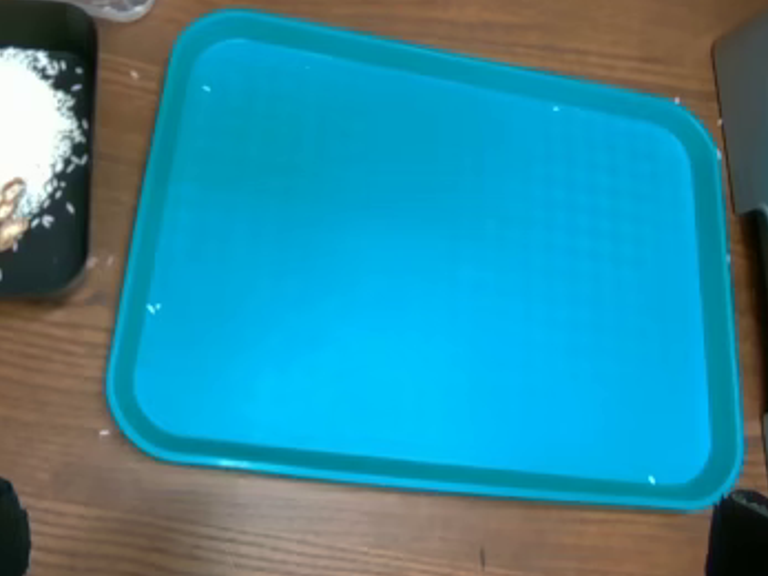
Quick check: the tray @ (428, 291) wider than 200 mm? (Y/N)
Y

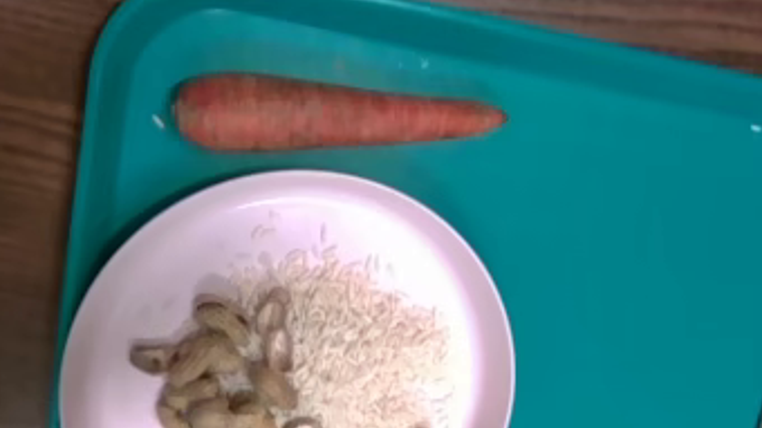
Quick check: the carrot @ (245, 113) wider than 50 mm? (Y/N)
N

